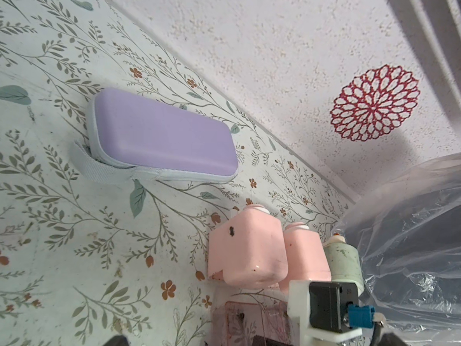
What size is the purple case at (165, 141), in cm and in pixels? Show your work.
True size ≈ 15.9 cm
Opposite edges: (87, 120), (237, 161)
Apparent size = sqrt((237 - 87)^2 + (161 - 120)^2) = 156 px
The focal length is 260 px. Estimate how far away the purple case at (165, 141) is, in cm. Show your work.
Distance from the camera = focal length * true size / apparent size = 260 * 15.9 / 156 = 26.5 cm
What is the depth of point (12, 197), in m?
0.193
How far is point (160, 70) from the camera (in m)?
0.361
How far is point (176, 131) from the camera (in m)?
0.271
